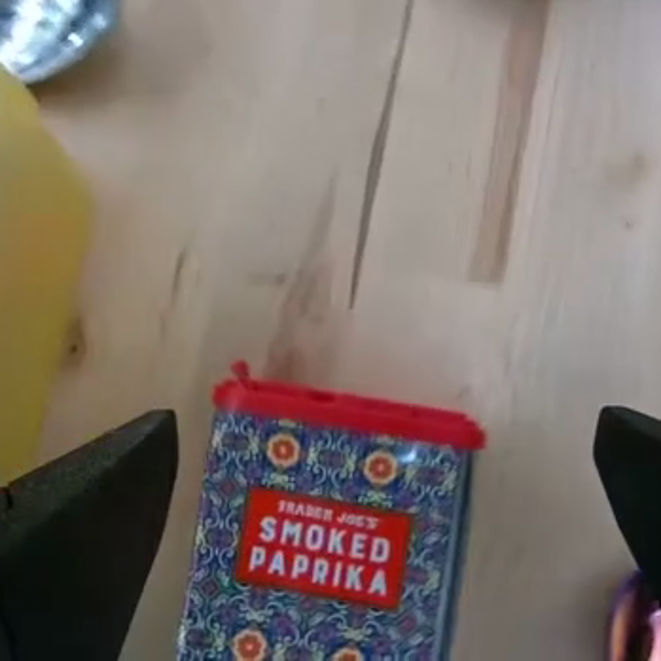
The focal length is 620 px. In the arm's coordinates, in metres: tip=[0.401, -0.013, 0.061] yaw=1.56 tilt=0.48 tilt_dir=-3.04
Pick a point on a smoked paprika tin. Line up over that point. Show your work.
Smoked paprika tin: pixel (322, 531)
Where the gripper would land: (383, 426)
Error right in the picture: about -0.014 m
Error up in the picture: about -0.023 m
Picture right, in the arm's axes = (cos(yaw), sin(yaw)) = (cos(1.56), sin(1.56)) = (0.011, 1.000)
Picture up, in the arm's axes = (-sin(yaw), cos(yaw)) = (-1.000, 0.011)
Move = error right * picture right + error up * picture up = -0.014 * (0.011, 1.000) + (-0.023) * (-1.000, 0.011) = (0.023, -0.014) m
Goal = tip + move = (0.401, -0.013) + (0.023, -0.014) = (0.424, -0.027) m
Distance to move = sqrt(0.023^2 + (-0.014)^2) = 0.027 m
Lined up already (within 0.02 m)? 0.027 >= 0.02, so no
